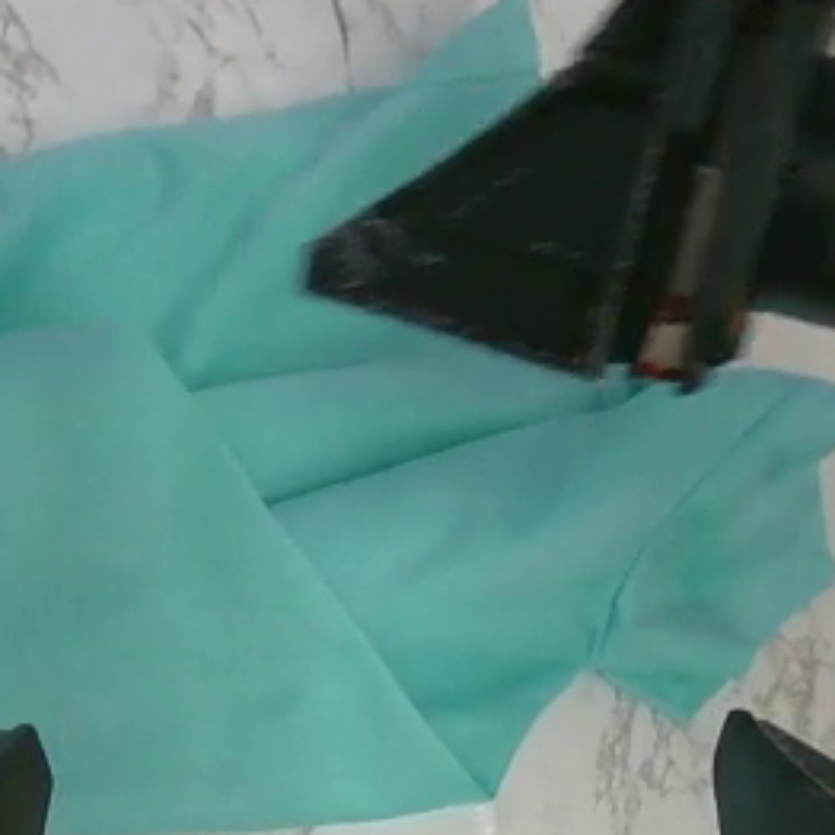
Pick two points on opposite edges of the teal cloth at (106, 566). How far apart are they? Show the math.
True size ≈ 25.8 cm
Edge pixels: (84, 142), (120, 832)
Size in pixels = √((120 − 84)² + (832 − 142)²) = 691 px
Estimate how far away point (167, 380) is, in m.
0.434
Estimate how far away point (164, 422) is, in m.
0.432
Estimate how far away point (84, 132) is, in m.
0.478
